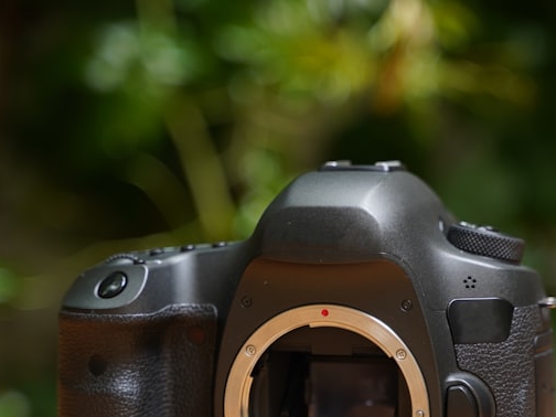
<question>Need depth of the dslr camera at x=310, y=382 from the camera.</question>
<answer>Roughly 49.4 centimetres.</answer>
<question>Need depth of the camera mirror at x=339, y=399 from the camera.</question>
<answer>Roughly 49.1 centimetres.</answer>
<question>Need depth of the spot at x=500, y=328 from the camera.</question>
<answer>Roughly 46.9 centimetres.</answer>
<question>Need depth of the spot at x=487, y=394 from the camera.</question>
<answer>Roughly 46.9 centimetres.</answer>
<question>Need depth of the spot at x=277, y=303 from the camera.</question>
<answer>Roughly 47.3 centimetres.</answer>
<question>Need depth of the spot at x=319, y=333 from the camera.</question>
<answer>Roughly 47.9 centimetres.</answer>
